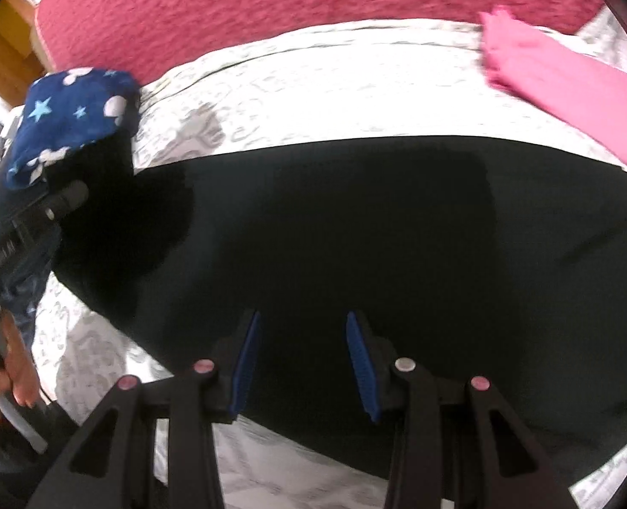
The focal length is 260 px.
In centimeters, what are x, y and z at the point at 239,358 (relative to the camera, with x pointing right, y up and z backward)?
(-2.6, -3.7, -8.6)

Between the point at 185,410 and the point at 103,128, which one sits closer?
the point at 185,410

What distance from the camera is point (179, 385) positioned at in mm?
66

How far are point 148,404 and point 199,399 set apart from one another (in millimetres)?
20

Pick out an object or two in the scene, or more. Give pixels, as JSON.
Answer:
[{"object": "black pants", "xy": [357, 238]}, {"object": "white patterned bedspread", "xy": [297, 89]}]

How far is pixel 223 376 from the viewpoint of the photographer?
0.249ft

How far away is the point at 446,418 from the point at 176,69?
55.1 cm

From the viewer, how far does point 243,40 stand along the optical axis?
289 mm

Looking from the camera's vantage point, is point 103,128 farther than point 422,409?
Yes

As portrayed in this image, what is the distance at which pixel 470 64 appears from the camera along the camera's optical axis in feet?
0.724

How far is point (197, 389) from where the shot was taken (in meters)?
0.065

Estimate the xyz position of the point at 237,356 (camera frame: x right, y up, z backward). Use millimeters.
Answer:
(-27, -37, -87)

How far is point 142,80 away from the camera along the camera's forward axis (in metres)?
0.344

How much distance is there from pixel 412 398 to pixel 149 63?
566 mm

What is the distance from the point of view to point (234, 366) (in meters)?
0.081

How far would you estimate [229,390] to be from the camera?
0.071m
